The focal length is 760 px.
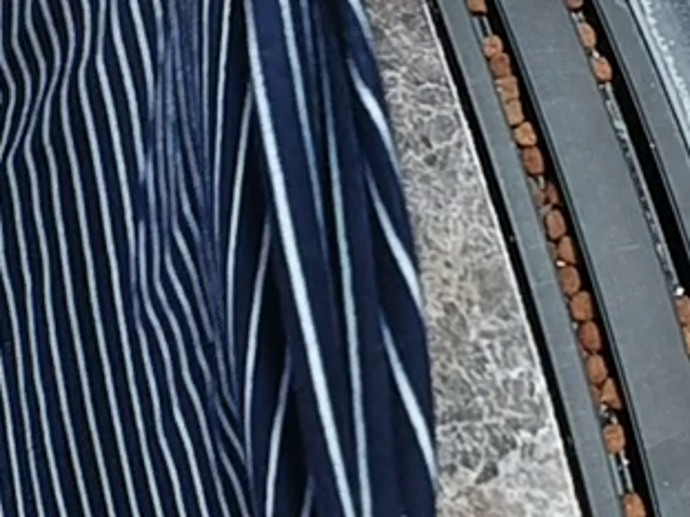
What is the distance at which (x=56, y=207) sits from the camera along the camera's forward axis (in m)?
0.208

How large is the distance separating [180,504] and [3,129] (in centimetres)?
12.6

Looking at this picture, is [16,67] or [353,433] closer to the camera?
[353,433]

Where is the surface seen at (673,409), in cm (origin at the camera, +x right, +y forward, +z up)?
(8.8, 18.8, -4.0)

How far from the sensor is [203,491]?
188mm

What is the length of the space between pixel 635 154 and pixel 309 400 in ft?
0.493

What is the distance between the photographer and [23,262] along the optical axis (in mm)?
208

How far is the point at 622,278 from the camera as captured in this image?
7.74 inches

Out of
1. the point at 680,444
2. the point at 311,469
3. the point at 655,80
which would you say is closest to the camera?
the point at 311,469

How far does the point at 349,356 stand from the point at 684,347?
13.4 centimetres

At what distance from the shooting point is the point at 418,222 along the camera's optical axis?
0.669 feet

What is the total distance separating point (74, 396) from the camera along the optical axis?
198 mm

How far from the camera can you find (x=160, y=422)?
0.634 feet

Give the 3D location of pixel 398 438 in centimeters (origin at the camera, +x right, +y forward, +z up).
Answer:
(0.7, 9.4, -2.3)

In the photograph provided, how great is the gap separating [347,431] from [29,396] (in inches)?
5.60

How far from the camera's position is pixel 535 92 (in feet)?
0.689

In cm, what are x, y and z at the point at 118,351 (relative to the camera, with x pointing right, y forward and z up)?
(-6.1, 19.8, -2.4)

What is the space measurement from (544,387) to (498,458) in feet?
0.073

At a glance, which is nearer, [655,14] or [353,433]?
[353,433]

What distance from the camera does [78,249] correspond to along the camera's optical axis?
205 mm

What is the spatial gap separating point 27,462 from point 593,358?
0.524 feet

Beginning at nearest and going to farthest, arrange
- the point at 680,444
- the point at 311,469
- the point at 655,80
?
the point at 311,469
the point at 680,444
the point at 655,80

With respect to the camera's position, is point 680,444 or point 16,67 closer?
point 680,444
